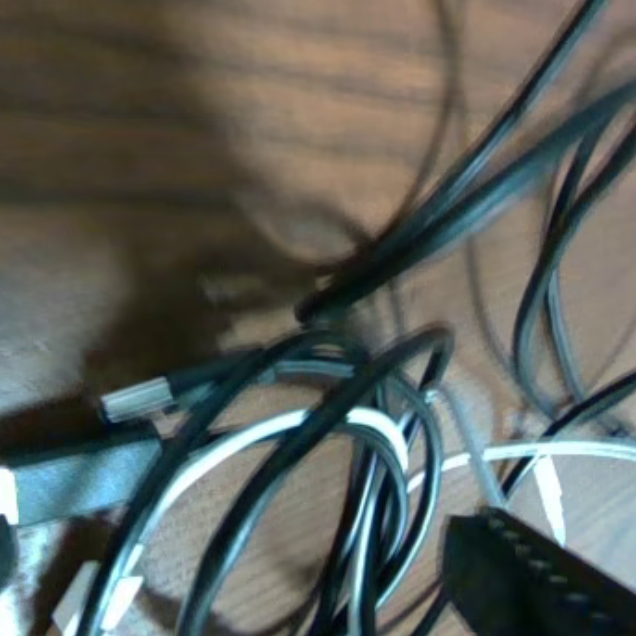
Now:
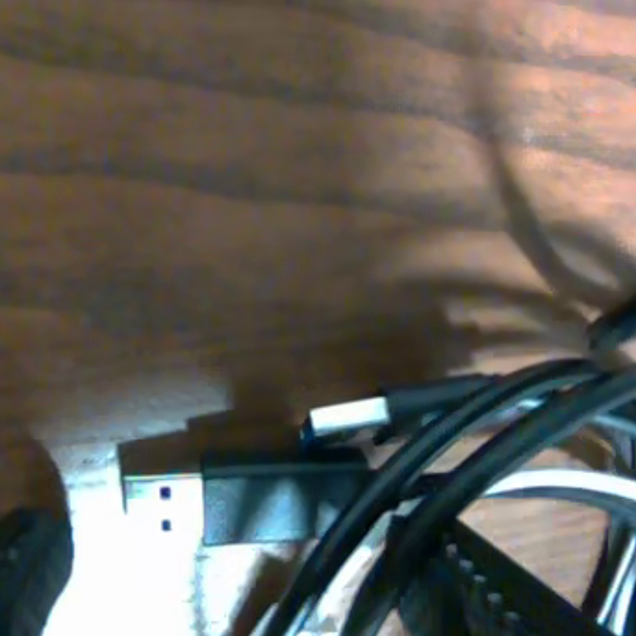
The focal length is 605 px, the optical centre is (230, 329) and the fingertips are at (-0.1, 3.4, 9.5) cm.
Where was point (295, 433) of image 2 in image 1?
[94, 413]
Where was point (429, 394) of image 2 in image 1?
[202, 369]
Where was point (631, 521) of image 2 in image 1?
[370, 444]
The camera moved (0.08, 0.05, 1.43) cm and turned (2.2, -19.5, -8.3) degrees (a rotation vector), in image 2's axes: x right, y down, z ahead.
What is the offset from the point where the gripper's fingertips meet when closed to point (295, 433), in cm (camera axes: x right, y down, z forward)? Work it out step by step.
Match in image 1: (94, 413)
Lens distortion: small
Without the rotation = (94, 413) rotated by (-2.2, 19.5, 8.3) degrees = (289, 430)
Parallax in x = 289 - 295 = -6 px, too small to triangulate
Depth by eye ≈ 10.5 cm
Right of the camera = (x - centre x) · depth / focal length = (295 - 230) · 10.5 / 605 = 1.1 cm
Down from the camera = (y - centre y) · depth / focal length = (433 - 329) · 10.5 / 605 = 1.8 cm
From the fingertips = (right, down, depth) - fingertips = (1.1, 1.8, 10.5) - (-0.1, 3.4, 9.5) = (1.2, -1.6, 1.0) cm
Between the fingers? no
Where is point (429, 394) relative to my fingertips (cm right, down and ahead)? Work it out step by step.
Match in image 1: (202, 369)
Lens distortion: too large to triangulate
Depth by eye ≈ 9.3 cm
Right of the camera = (x - centre x) · depth / focal length = (429 - 230) · 9.3 / 605 = 3.1 cm
Down from the camera = (y - centre y) · depth / focal length = (394 - 329) · 9.3 / 605 = 1.0 cm
From the fingertips = (right, down, depth) - fingertips = (3.1, 1.0, 9.3) - (-0.1, 3.4, 9.5) = (3.2, -2.4, -0.2) cm
Between the fingers? no
